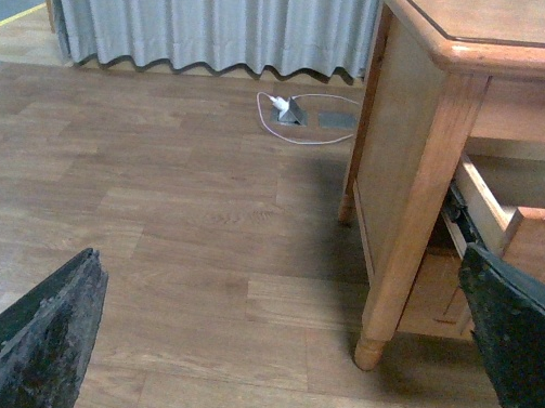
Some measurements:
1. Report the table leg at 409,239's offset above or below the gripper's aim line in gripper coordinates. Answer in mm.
243 millimeters down
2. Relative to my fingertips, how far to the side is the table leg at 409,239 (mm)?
195 millimeters to the right
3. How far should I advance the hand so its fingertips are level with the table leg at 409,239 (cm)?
Around 32.3 centimeters
